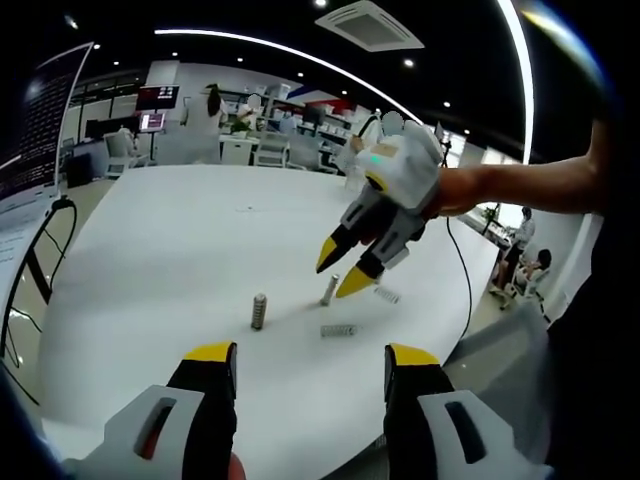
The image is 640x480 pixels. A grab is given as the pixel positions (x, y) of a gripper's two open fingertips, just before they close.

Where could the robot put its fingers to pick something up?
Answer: [[245, 311], [271, 316]]

